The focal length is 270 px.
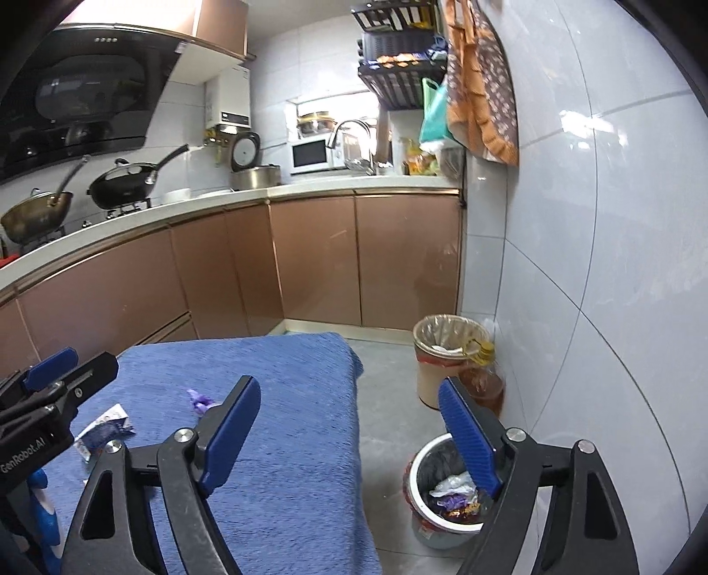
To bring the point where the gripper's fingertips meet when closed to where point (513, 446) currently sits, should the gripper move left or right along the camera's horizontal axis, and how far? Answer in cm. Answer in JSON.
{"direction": "right", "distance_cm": 4.8}

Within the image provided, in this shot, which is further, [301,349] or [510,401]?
[510,401]

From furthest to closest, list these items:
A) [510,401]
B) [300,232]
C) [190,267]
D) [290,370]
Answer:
[300,232] → [190,267] → [510,401] → [290,370]

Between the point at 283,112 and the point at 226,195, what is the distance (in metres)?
1.068

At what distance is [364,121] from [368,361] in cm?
141.6

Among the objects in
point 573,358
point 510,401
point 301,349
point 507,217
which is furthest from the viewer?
point 507,217

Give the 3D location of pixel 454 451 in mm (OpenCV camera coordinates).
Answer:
(238, 329, 525)

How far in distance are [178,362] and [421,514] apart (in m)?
0.568

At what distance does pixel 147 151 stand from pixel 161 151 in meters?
0.100

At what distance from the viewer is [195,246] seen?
85.5cm

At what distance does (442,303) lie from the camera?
46.52 inches

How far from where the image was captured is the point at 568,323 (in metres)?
0.347

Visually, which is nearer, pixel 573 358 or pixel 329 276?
pixel 573 358

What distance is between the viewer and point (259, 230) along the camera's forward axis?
120.6cm

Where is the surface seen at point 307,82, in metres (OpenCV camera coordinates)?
(-0.285, -1.534, 1.369)

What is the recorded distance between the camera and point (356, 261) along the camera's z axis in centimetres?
122.1

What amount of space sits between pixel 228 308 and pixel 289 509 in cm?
96.5

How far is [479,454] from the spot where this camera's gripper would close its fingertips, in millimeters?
73

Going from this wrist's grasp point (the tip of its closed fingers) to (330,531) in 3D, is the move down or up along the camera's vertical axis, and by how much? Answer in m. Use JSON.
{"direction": "down", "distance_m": 0.189}

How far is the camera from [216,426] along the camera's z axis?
0.074 metres

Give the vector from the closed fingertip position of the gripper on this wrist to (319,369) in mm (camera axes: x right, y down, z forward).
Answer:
(-53, 71, 335)

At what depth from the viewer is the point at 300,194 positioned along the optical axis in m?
1.164

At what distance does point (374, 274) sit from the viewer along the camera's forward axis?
1224mm

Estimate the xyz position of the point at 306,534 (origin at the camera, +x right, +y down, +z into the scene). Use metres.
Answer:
(-0.044, 0.229, 0.201)

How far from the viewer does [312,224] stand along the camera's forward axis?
120.9 centimetres

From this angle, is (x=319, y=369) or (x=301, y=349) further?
(x=301, y=349)

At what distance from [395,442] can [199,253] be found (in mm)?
954
